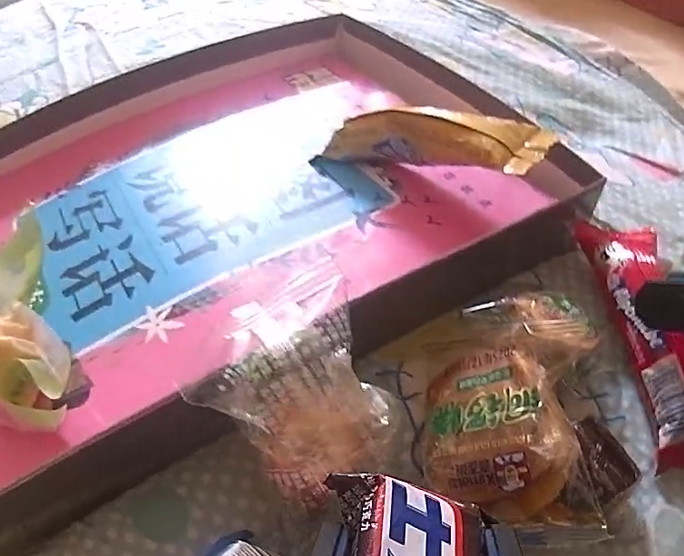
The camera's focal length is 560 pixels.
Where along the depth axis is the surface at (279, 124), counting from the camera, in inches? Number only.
12.1
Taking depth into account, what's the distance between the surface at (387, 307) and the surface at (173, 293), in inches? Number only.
3.5
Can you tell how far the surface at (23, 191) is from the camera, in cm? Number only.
27.3
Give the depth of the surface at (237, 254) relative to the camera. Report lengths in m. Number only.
0.234
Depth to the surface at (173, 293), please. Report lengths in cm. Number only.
22.0
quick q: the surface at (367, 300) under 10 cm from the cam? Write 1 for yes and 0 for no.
0
